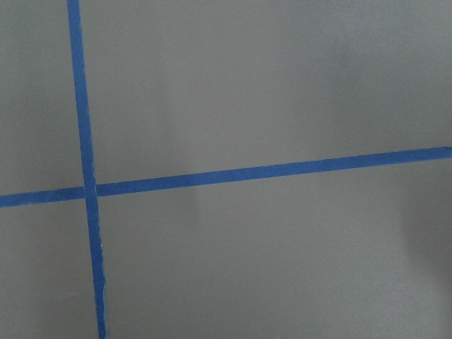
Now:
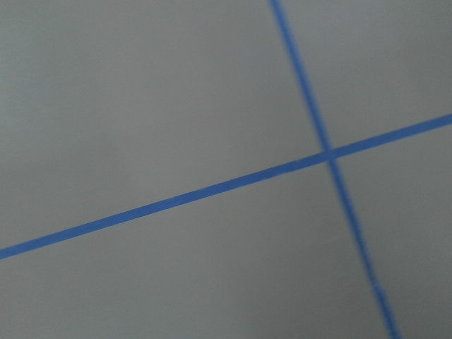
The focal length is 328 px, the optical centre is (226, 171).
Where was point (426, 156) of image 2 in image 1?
[248, 205]
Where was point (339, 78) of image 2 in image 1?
[164, 96]
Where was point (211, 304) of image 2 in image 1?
out of view
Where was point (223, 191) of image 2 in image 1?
[2, 207]
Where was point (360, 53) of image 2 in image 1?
[194, 71]
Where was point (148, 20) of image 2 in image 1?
out of view
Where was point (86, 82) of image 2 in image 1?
out of view
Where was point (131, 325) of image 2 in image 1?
out of view
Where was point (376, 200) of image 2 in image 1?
[180, 246]
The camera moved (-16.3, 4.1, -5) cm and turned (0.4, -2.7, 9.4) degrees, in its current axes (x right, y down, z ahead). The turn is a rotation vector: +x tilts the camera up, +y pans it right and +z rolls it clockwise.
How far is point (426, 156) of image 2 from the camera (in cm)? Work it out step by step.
Same point in image 1: (248, 205)
Lens distortion: small
Corrected for the turn = (248, 205) rotated by (-0.4, 2.7, -9.4) degrees = (269, 202)
Disparity in x = 269 − 426 = -157 px
Pixels from centre = 269 − 226 = 43 px
Depth = (focal length × move right − pixels from centre × move ahead) / disparity = (328 × (-16.3) − 43 × (-5)) / (-157) = (-5346.4 − (-215)) / (-157) = -5131.4 / (-157) = 32.7 cm
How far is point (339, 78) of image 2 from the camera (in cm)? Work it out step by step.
Same point in image 1: (164, 96)
Lens distortion: small
Corrected for the turn = (164, 96) rotated by (-0.4, 2.7, -9.4) degrees = (169, 109)
Disparity in x = 169 − 339 = -170 px
Pixels from centre = 169 − 226 = -57 px
Depth = (focal length × move right − pixels from centre × move ahead) / disparity = (328 × (-16.3) − (-57) × (-5)) / (-170) = (-5346.4 − 285) / (-170) = -5631.4 / (-170) = 33.1 cm
